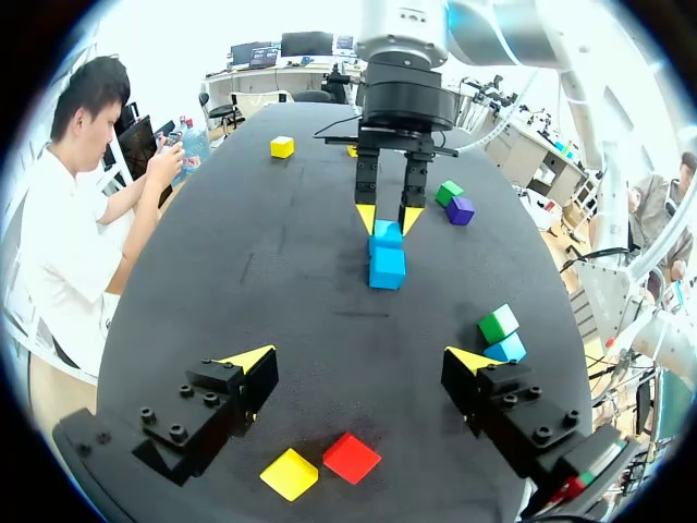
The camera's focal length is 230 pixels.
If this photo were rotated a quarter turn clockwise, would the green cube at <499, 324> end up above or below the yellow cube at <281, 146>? below
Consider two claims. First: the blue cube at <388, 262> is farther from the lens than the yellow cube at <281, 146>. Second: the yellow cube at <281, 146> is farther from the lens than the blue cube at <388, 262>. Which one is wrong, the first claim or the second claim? the first claim
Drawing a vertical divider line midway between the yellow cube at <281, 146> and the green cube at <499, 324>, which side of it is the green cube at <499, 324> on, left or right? right
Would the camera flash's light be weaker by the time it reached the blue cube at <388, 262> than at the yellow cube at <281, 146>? no
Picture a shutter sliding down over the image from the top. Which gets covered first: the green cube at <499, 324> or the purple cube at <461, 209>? the purple cube
